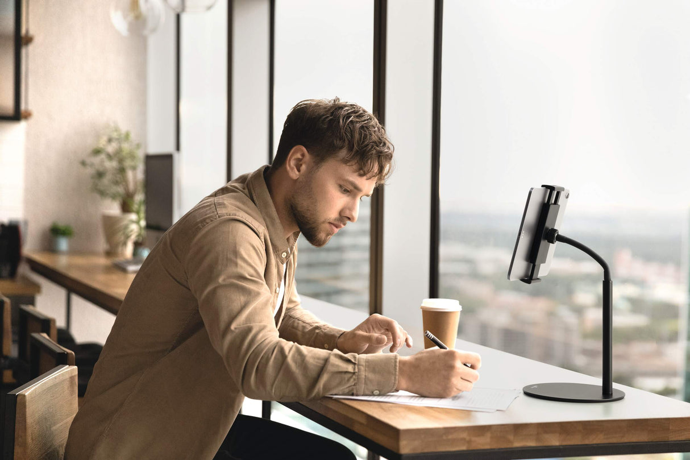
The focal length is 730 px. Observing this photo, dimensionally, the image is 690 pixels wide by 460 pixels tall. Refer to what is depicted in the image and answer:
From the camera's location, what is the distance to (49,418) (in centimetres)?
138

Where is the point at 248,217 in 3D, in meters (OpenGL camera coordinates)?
(-0.19, 0.02, -1.43)

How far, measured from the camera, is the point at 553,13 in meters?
2.25

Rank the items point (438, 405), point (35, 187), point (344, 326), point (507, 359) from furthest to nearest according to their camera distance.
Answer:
1. point (35, 187)
2. point (344, 326)
3. point (507, 359)
4. point (438, 405)

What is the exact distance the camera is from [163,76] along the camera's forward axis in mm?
5094

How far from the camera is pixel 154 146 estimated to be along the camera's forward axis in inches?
202

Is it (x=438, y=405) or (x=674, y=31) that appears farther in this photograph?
(x=674, y=31)

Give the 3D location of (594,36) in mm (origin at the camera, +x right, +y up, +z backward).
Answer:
(724, 562, -2113)

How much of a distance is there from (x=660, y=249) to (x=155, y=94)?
157 inches

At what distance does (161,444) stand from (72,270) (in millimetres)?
2631

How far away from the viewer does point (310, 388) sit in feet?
4.16

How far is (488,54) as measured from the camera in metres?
2.49

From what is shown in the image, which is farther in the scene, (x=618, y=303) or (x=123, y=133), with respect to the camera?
(x=123, y=133)

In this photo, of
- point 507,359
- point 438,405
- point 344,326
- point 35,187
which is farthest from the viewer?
point 35,187

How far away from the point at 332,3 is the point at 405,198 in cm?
113

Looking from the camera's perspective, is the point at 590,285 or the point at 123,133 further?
the point at 123,133

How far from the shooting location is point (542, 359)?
227 cm

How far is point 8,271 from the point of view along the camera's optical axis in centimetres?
423

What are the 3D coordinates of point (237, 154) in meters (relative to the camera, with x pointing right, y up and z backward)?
(-0.60, 0.42, -4.09)

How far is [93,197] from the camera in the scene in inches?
196

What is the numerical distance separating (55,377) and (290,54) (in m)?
2.63

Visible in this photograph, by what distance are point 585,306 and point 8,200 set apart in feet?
12.7

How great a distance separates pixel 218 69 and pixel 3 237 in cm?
164
